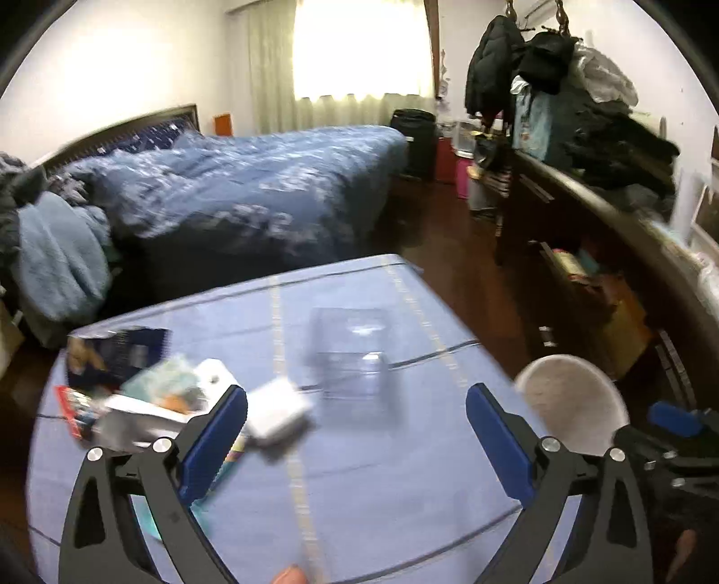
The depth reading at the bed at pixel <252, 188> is 50.8 centimetres.
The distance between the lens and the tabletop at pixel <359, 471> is 17.6 centimetres.
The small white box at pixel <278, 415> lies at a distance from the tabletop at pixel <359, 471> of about 7.3 centimetres.
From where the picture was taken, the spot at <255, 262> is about 50.1 centimetres away.
